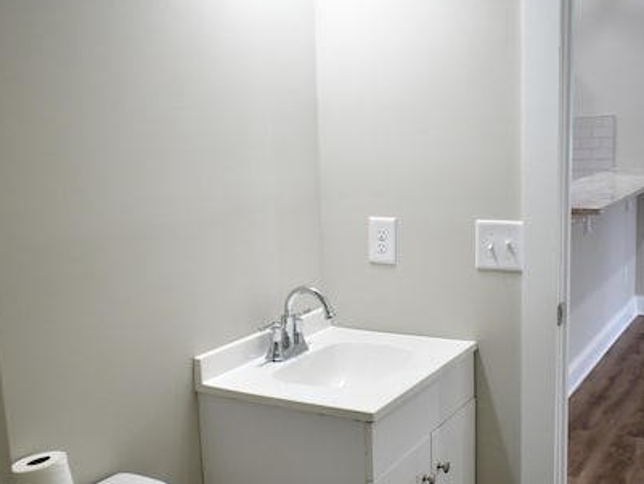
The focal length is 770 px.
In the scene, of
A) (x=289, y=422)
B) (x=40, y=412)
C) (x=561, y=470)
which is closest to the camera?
(x=40, y=412)

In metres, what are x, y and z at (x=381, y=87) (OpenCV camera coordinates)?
(0.16, -0.42, 2.12)

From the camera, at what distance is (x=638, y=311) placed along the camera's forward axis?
18.9ft

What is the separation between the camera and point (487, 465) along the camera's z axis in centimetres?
210

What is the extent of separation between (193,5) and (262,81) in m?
0.29

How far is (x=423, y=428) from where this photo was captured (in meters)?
1.84

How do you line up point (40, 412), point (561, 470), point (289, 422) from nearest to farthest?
point (40, 412) < point (289, 422) < point (561, 470)

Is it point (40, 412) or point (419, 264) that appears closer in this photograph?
point (40, 412)

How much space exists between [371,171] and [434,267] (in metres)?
0.32

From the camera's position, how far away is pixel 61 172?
1486 millimetres

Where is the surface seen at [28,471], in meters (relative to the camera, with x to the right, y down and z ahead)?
(-0.52, 0.41, 1.33)

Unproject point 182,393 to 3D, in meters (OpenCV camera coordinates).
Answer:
(-0.33, 0.36, 1.81)

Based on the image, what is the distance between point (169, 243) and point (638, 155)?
472 cm

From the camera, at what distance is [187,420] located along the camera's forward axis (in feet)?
6.00

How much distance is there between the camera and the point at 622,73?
557 centimetres

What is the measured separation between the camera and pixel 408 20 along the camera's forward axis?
206 cm

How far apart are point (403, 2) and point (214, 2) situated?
0.52m

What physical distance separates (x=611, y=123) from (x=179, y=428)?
4743 mm

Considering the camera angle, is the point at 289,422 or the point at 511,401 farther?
the point at 511,401

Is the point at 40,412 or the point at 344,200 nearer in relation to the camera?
the point at 40,412

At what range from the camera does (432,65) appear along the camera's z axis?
2042 millimetres

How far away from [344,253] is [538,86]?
0.72 metres

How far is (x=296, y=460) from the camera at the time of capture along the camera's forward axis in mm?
1722
